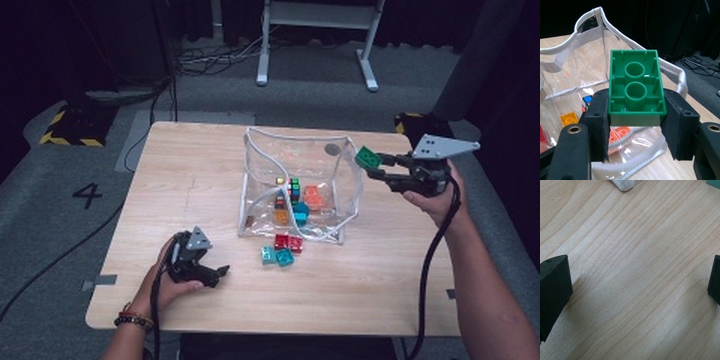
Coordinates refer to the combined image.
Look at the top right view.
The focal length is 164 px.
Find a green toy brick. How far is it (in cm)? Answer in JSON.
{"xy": [635, 88], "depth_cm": 9.2}
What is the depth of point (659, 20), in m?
1.460
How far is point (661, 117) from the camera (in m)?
0.086
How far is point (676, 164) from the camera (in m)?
0.323
